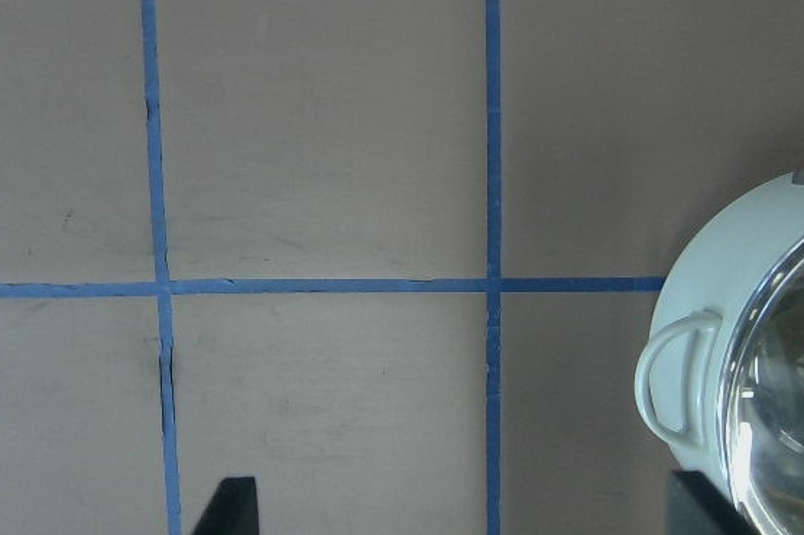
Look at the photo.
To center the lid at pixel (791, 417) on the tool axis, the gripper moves 23 centimeters to the right and 8 centimeters down.
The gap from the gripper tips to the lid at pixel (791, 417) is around 35 centimeters.
